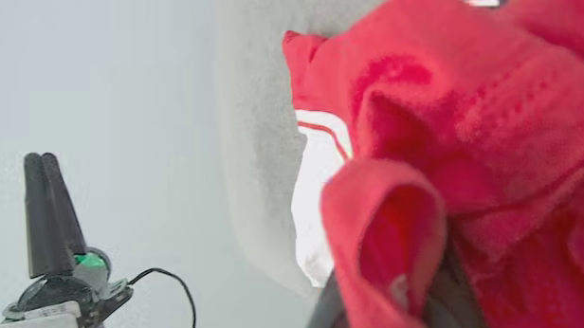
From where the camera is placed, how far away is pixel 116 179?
0.983 m

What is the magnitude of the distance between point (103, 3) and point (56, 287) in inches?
31.71

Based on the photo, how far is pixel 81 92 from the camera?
1.019 m

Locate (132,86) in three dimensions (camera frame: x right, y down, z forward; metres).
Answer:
(-0.316, -0.156, 1.033)

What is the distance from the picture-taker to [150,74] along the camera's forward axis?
3.416ft

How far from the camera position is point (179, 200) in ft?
3.288

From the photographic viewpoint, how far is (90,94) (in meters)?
1.024

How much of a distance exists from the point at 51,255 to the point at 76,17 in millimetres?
782

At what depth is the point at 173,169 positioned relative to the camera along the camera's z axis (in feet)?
3.289

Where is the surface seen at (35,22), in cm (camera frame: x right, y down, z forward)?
(-48.3, -27.1, 100.9)

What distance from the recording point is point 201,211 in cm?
100.5

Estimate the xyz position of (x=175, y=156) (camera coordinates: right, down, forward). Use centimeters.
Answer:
(-22.7, -1.4, 100.4)

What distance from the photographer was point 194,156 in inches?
39.44

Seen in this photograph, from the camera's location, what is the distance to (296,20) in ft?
1.184
